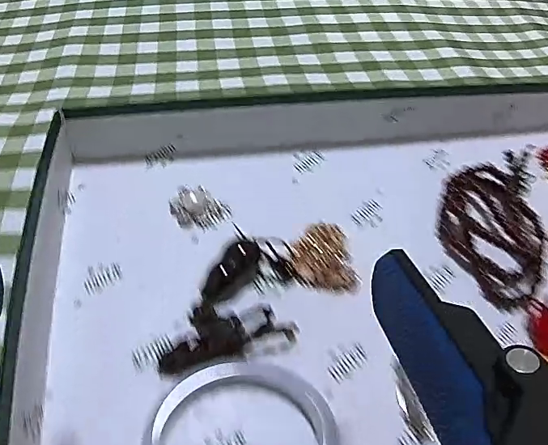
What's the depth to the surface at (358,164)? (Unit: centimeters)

~26.1 centimeters

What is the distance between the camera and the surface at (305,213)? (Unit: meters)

~0.239 meters

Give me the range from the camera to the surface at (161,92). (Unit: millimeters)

~303 millimeters

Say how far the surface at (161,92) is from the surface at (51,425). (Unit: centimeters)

~21.4 centimeters

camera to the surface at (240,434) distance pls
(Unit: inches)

~6.9 inches

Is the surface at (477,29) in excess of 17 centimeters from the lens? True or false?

true

